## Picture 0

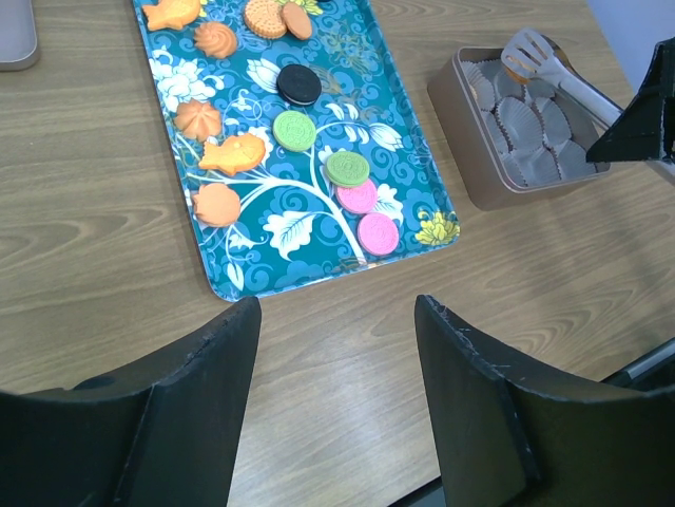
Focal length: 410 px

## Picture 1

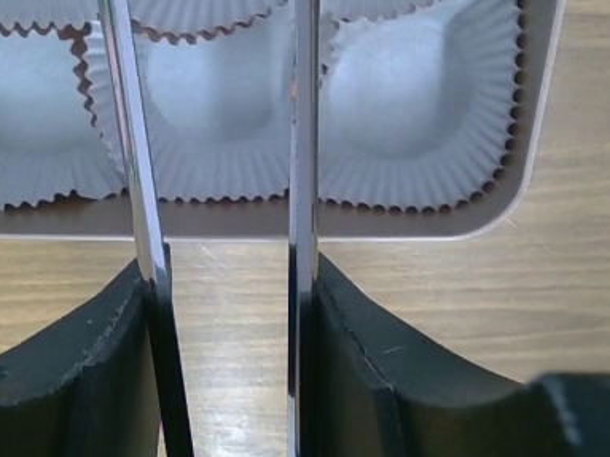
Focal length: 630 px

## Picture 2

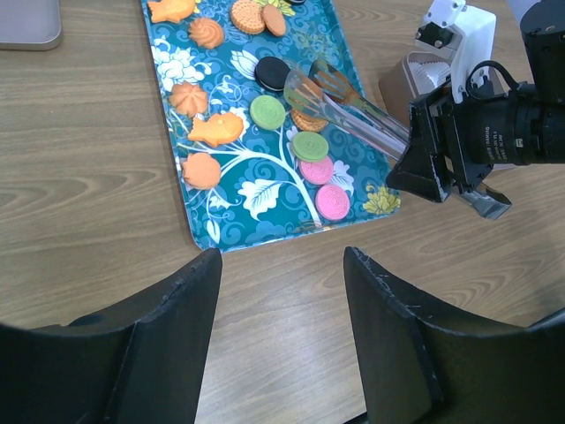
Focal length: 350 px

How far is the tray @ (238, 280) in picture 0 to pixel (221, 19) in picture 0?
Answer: About 27.9 centimetres.
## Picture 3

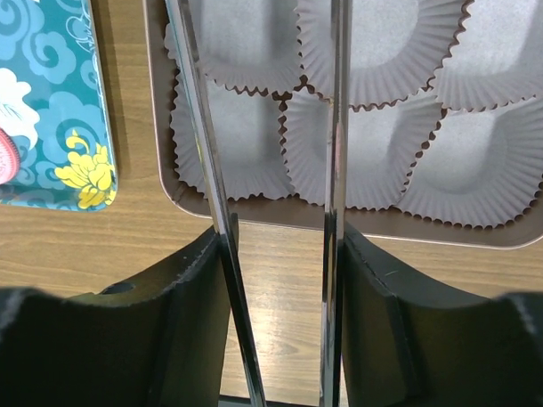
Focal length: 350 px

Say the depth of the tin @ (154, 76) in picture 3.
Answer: About 14.8 centimetres.
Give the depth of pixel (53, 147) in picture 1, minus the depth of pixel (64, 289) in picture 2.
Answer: -8.1 centimetres.
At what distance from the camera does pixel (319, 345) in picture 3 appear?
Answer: About 28.3 centimetres.
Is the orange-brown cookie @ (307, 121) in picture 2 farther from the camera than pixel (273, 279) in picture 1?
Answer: Yes.
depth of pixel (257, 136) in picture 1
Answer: About 21.5 centimetres.
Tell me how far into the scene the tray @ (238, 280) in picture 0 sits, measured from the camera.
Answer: About 35.5 centimetres.
